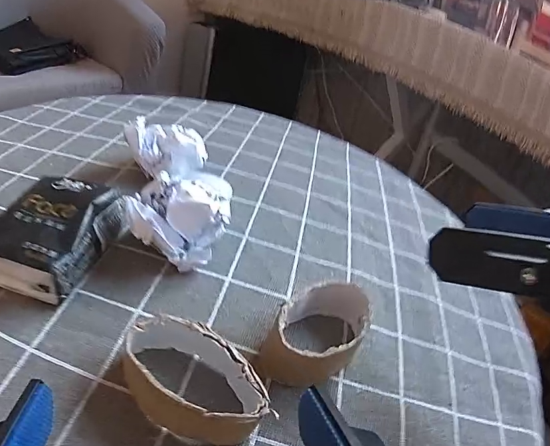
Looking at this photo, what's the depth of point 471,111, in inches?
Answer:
about 30.5 in
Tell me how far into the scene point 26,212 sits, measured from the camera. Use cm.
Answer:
about 17.5 cm
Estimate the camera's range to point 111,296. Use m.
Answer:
about 0.176 m
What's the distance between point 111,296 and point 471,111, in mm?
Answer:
about 827 mm
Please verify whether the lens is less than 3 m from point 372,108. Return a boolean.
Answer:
true
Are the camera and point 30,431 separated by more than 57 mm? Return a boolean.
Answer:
true
